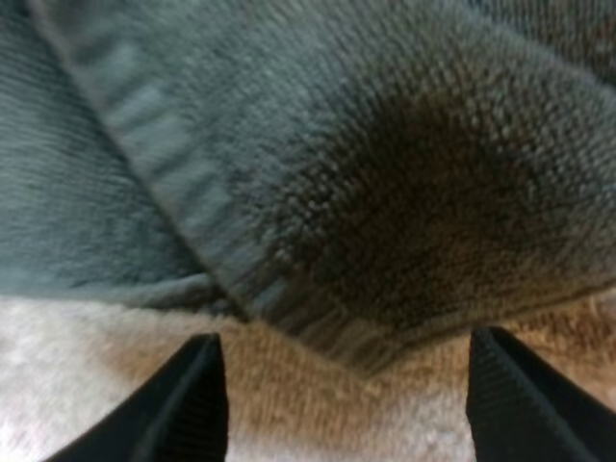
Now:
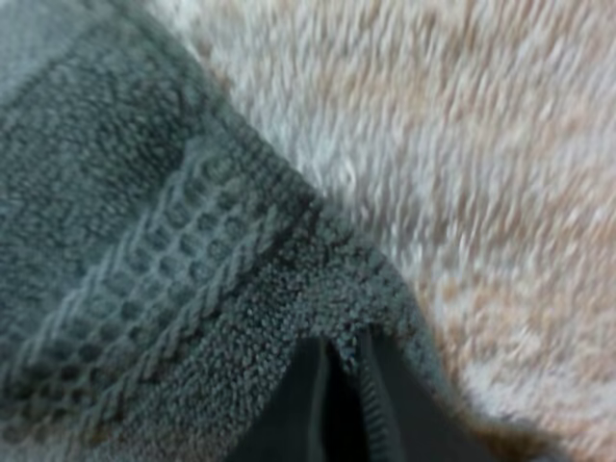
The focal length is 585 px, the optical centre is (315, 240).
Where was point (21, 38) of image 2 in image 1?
out of view
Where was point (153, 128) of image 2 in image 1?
out of view
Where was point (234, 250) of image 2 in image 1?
out of view
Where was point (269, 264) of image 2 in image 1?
out of view
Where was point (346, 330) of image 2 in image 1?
out of view
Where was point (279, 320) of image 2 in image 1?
out of view
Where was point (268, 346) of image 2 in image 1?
out of view
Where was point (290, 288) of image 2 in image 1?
out of view
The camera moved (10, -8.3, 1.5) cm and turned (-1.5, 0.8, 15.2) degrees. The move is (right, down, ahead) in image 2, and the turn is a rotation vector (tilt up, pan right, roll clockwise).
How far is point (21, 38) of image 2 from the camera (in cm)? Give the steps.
Match in image 1: out of view, so can't triangulate
Estimated depth: about 12.0 cm
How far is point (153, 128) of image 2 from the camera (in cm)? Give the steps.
Match in image 1: out of view, so can't triangulate
Estimated depth: about 12.0 cm
